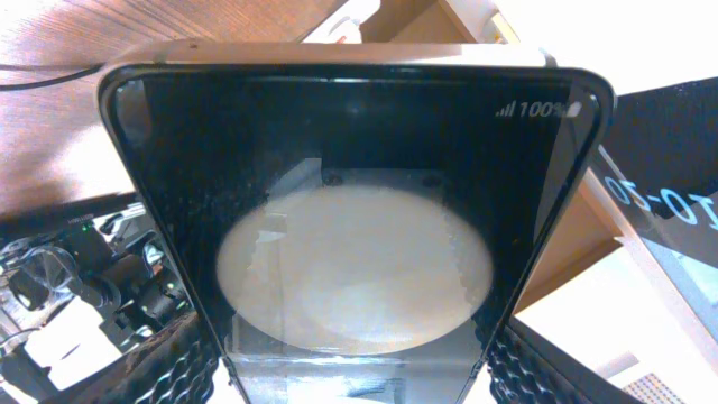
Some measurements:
1. In the wrist-mounted camera's picture, how far above or below the tool's aim does the phone at (355,172) appear?
0.050 m up
